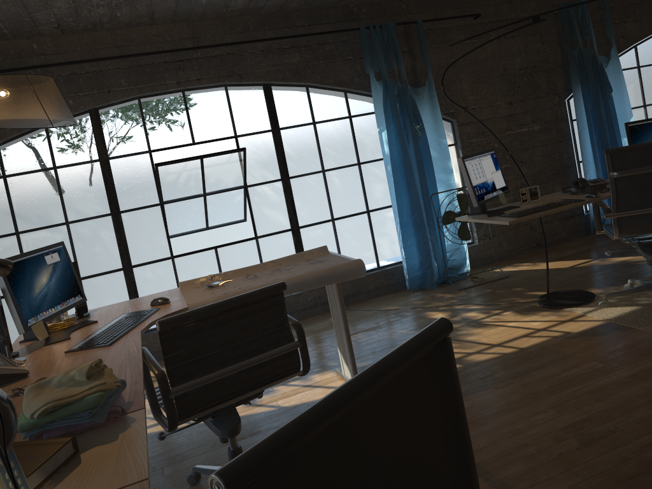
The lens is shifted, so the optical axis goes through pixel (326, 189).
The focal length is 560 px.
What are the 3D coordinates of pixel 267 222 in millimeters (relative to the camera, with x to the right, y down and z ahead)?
(-1723, 965, 16617)

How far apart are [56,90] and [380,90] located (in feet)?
9.60

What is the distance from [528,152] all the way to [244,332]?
4.14 meters

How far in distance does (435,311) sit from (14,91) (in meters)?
3.10

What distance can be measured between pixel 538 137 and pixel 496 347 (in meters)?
2.82

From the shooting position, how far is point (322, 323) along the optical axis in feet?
14.5

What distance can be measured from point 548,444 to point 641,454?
1.07 feet

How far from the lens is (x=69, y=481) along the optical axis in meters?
1.15

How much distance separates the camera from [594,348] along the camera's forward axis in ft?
9.88

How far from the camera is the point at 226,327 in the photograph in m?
2.02

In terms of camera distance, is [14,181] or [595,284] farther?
[14,181]

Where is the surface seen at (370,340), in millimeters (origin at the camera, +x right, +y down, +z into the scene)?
(300, 1024, 3808)

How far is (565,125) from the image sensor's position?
556 centimetres

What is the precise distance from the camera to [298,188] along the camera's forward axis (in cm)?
1667

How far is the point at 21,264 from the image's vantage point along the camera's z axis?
2365 millimetres

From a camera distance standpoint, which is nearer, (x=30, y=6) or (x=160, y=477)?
(x=160, y=477)

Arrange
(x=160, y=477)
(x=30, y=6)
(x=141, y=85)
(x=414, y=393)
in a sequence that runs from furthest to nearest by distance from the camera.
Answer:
(x=141, y=85) > (x=30, y=6) > (x=160, y=477) > (x=414, y=393)

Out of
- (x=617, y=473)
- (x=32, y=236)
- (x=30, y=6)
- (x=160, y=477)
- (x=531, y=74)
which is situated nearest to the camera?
(x=617, y=473)

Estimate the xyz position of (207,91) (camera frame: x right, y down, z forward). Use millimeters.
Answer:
(-4912, -4076, 23249)

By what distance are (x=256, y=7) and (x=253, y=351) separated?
3.06 meters

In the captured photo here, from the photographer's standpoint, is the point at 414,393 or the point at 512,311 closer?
the point at 414,393

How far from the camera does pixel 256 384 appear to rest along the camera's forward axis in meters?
2.05

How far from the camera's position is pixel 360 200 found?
1559cm
